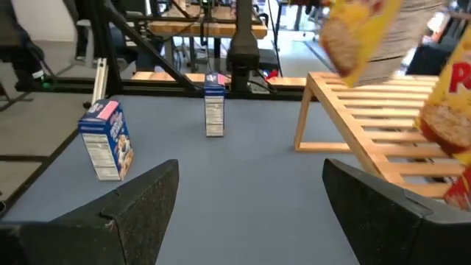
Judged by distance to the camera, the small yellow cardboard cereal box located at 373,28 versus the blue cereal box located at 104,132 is closer.
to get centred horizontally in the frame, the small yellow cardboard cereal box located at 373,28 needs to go left.
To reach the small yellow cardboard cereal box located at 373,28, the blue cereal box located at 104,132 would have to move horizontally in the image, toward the right.
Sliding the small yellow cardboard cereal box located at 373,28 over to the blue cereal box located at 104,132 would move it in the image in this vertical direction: down.
